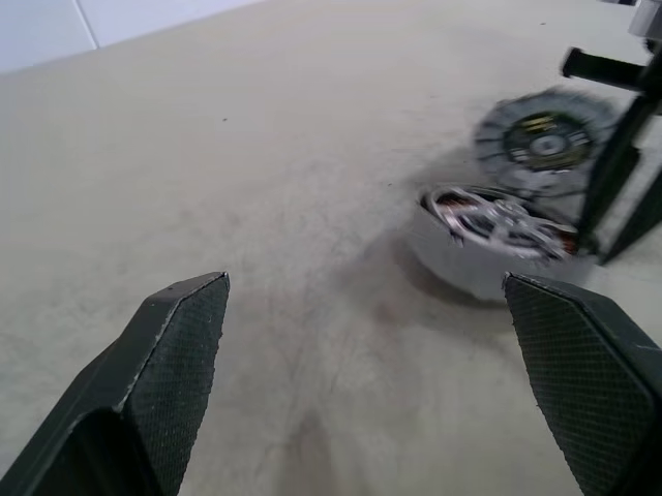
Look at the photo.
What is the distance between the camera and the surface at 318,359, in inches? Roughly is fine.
8 inches.
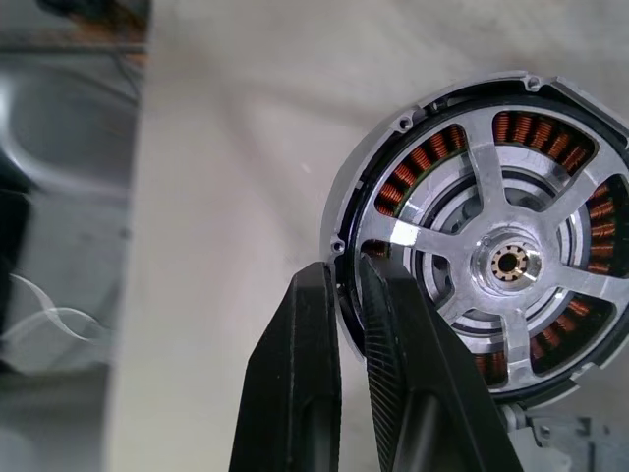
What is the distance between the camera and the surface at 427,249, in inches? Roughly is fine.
4 inches.
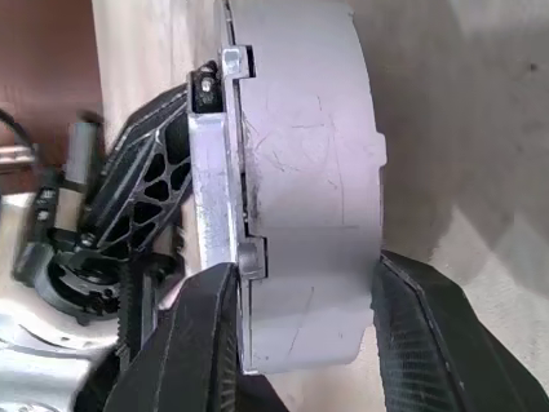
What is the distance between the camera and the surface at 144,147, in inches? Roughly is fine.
6 inches.
